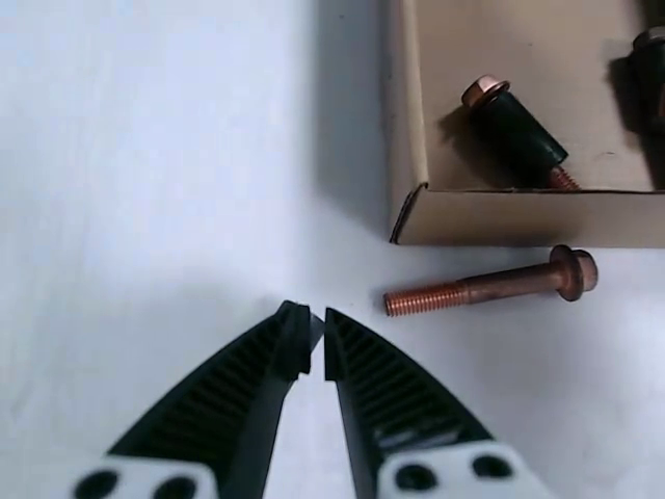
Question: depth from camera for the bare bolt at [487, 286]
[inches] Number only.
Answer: 6.6

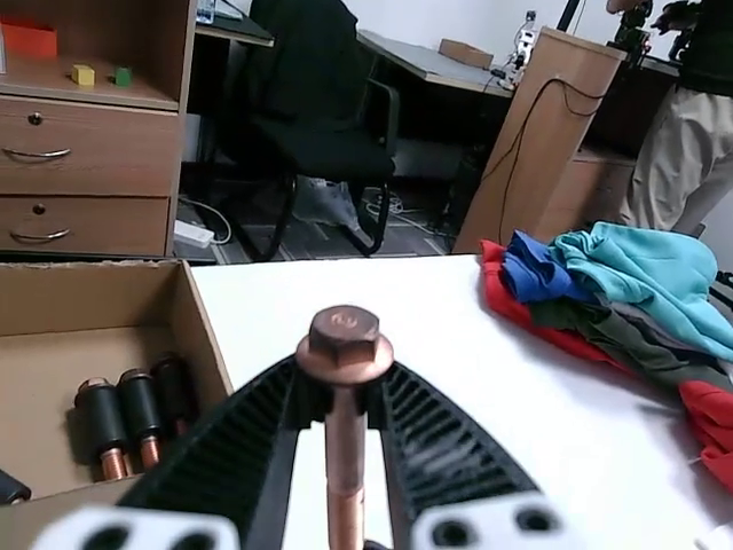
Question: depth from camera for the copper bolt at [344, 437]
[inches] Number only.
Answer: 5.1

